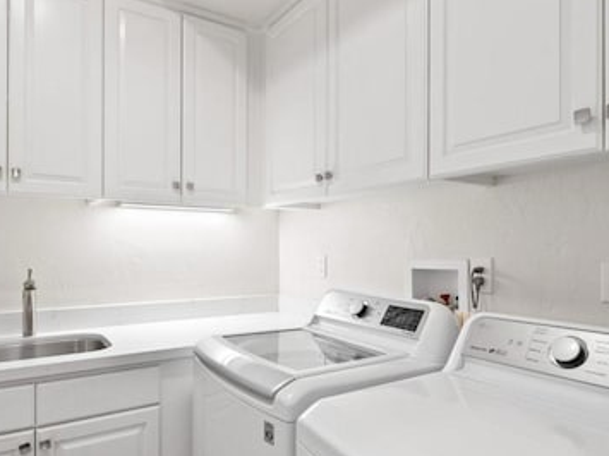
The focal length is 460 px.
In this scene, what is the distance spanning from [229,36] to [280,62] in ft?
0.98

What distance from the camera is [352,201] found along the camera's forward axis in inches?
83.3

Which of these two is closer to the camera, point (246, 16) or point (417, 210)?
point (417, 210)

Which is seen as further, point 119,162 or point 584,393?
point 119,162

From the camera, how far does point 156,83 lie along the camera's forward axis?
2047mm

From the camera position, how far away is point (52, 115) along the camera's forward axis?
1.80 meters

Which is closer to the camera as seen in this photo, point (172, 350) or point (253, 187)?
point (172, 350)

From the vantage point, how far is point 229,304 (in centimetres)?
241

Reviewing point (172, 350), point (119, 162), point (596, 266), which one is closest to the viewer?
point (596, 266)

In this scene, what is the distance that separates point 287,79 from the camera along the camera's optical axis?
7.01ft

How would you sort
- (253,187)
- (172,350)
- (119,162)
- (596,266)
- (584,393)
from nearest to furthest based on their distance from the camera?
(584,393)
(596,266)
(172,350)
(119,162)
(253,187)

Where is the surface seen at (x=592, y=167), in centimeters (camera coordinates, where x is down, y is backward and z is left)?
(-16, -134, -80)

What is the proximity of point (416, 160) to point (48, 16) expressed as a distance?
153 cm

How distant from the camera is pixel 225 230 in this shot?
2.47 m

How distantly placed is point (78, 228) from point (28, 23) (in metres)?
0.84

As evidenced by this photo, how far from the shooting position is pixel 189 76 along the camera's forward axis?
214cm

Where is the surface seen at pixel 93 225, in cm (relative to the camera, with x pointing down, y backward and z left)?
(-1, -210, 100)

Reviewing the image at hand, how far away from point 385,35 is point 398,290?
94 cm

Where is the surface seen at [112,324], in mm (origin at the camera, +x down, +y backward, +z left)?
(462, -2073, 912)

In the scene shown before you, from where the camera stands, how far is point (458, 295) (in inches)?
64.0

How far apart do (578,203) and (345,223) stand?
993mm

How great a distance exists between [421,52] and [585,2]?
459 mm

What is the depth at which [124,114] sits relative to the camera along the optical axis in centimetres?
196
